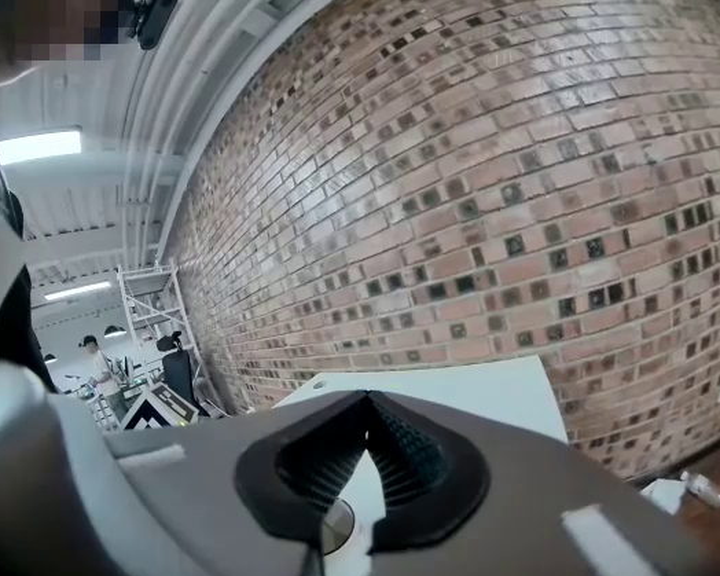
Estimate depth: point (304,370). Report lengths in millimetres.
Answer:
914 mm
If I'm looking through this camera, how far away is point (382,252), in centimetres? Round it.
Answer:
60 cm
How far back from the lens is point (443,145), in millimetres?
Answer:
450 mm
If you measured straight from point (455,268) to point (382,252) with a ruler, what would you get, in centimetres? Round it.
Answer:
21 cm
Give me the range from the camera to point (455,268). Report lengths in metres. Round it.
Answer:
0.50 m
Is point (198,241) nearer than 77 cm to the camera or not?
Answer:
no
